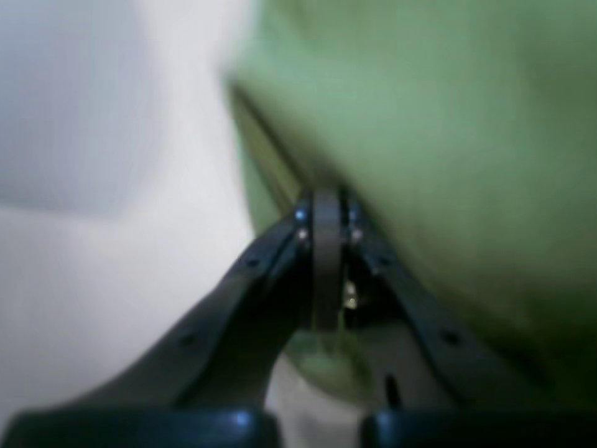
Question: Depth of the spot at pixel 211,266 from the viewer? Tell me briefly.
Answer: Roughly 16.3 centimetres from the viewpoint.

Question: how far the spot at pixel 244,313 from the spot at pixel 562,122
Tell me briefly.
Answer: About 13.1 centimetres apart.

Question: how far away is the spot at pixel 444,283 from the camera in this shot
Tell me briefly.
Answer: Looks like 12.0 centimetres.

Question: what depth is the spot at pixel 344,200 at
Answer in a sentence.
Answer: The depth is 10.9 centimetres.

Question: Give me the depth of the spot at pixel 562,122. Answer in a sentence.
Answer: I'd say 11.8 centimetres.

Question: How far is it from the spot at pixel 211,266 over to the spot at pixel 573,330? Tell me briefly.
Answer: ~14.6 centimetres

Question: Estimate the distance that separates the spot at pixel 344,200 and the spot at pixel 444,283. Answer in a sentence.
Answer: I get 5.0 centimetres.

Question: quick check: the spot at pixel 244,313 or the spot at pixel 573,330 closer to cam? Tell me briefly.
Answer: The spot at pixel 244,313, by the look of it.

